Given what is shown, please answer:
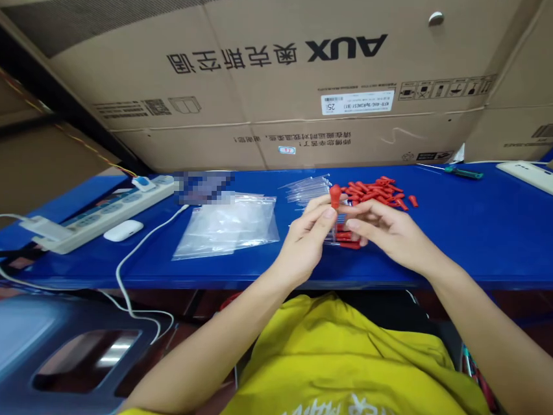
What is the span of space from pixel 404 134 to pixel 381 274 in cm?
42.7

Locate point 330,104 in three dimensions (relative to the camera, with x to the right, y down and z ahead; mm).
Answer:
(112, -284, 407)

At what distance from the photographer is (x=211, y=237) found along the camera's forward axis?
1.366 ft

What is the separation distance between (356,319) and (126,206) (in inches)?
22.46

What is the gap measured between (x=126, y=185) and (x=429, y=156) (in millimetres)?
873

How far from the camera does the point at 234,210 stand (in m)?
0.466

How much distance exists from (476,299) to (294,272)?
0.665ft

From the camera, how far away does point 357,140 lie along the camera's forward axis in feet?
1.558

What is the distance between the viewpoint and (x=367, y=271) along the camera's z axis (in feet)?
1.365

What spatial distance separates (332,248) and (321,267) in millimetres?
56

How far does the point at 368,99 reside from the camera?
38.3 centimetres

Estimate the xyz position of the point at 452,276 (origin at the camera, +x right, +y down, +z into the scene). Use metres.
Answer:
(0.196, 0.103, 0.203)

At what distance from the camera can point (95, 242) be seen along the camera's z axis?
52.4cm

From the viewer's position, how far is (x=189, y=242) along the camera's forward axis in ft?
1.381

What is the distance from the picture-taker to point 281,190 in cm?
50.2

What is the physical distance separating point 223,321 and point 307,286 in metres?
0.222

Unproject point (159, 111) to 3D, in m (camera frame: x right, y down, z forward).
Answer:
(-0.255, -0.282, 0.509)

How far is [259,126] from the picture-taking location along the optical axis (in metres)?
0.493
